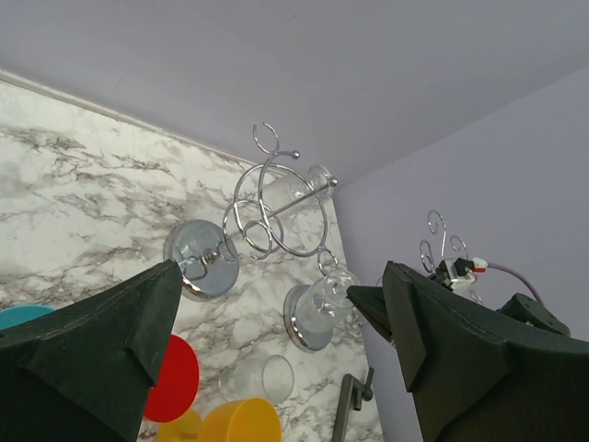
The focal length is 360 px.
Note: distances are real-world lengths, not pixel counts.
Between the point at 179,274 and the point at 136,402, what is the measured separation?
56 millimetres

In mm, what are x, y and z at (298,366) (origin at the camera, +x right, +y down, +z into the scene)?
(2, 289, 736)

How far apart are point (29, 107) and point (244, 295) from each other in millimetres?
455

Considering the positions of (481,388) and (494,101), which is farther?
(494,101)

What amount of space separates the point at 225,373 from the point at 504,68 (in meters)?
0.775

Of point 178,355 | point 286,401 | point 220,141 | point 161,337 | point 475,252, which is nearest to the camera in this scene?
point 161,337

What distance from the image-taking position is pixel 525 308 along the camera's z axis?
39.4 cm

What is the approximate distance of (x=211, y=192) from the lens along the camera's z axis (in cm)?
72.2

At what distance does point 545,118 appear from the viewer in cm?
76.2

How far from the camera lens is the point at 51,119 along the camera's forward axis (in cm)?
53.4

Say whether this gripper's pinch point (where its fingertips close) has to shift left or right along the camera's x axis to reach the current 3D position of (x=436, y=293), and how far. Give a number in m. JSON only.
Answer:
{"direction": "right", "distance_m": 0.048}

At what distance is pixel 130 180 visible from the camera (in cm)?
59.8

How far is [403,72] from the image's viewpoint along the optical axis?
665mm

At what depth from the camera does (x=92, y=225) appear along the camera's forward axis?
0.527 meters

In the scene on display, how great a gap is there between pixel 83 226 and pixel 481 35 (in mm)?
711

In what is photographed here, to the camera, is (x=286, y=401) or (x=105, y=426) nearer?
(x=105, y=426)

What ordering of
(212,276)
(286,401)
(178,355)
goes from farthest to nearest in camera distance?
(286,401) → (212,276) → (178,355)

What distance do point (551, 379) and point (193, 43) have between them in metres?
0.590

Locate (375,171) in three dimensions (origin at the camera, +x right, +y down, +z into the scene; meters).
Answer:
(0.223, -0.153, 1.028)

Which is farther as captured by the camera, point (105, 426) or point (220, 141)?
point (220, 141)

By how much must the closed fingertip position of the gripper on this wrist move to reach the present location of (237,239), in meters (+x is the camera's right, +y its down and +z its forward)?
(-0.114, 0.010, 0.583)

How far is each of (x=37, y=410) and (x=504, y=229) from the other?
87.6cm

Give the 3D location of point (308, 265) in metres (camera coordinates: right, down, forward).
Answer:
(0.027, 0.097, 0.876)

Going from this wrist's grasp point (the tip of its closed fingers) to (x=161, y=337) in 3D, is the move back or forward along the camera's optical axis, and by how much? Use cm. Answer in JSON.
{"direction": "back", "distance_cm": 1.9}

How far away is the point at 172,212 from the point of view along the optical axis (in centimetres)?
63.9

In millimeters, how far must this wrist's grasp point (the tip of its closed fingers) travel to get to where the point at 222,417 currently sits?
345

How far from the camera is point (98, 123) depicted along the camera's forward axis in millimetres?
591
